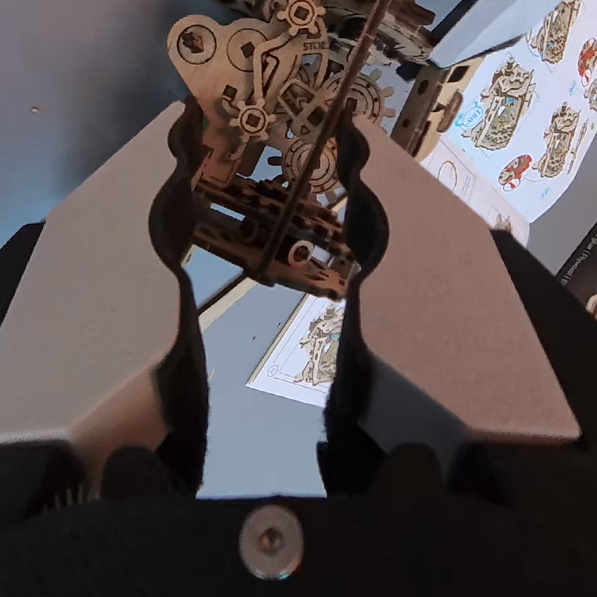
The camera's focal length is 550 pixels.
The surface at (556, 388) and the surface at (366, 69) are 17 cm apart.
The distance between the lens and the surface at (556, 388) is 7 cm.
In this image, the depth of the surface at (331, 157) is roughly 14 cm.
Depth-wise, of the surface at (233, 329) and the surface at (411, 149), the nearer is the surface at (411, 149).
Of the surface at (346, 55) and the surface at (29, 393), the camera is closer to the surface at (29, 393).
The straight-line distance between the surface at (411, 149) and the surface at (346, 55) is 4 cm.
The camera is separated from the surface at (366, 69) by 20 cm.
